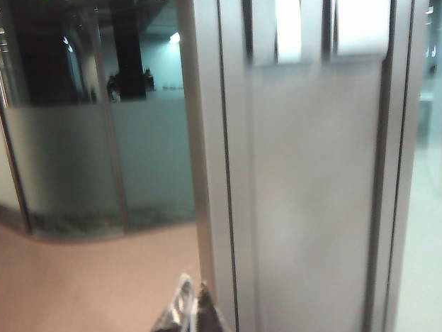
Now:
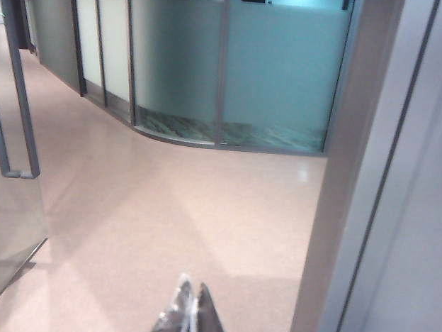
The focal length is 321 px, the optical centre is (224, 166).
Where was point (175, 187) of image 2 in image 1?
[91, 298]
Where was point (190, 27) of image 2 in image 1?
[74, 129]
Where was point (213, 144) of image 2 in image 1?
[122, 233]
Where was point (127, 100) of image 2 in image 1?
[17, 210]
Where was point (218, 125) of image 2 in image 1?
[124, 213]
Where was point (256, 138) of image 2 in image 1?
[165, 215]
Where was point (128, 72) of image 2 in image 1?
[13, 181]
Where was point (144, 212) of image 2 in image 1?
out of view
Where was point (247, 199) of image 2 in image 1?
[169, 287]
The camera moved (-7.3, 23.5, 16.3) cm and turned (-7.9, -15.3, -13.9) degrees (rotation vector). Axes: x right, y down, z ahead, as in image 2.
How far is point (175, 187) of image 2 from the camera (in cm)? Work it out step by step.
In image 1: (91, 298)
Lens distortion: small
Without the rotation = (91, 298) rotated by (7.9, 15.3, 13.9) degrees = (167, 219)
Disparity in y = 219 − 187 = 32 px
Pixels from centre = 219 − 166 = 53 px
Depth = (focal length × move down − pixels from centre × move ahead) / disparity = (321 × 23.5 − 53 × 16.3) / 32 = (7543.5 − 863.9) / 32 = 6679.6 / 32 = 208.7 cm
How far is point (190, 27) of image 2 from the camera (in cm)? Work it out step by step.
In image 1: (74, 129)
Lens distortion: small
Without the rotation = (74, 129) rotated by (7.9, 15.3, 13.9) degrees = (183, 64)
Disparity in y = 64 − 27 = 37 px
Pixels from centre = 64 − 166 = -102 px
Depth = (focal length × move down − pixels from centre × move ahead) / disparity = (321 × 23.5 − (-102) × 16.3) / 37 = (7543.5 − (-1662.6)) / 37 = 9206.1 / 37 = 248.8 cm
